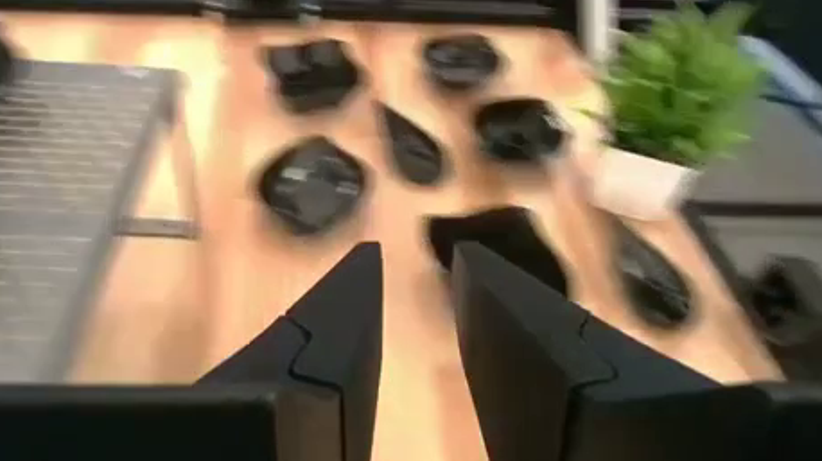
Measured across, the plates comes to 8 cm.
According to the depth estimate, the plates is 44 cm from the camera.
